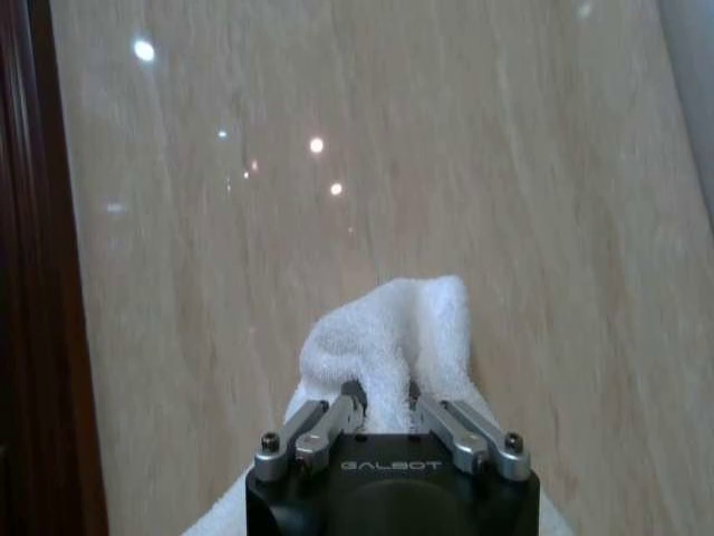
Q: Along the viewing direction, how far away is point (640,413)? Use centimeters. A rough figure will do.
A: 28
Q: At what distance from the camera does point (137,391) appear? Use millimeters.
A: 299
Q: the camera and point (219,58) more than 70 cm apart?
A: no
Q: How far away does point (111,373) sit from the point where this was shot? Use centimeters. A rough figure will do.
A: 30
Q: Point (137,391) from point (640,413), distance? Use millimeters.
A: 411
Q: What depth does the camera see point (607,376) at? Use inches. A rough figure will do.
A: 11
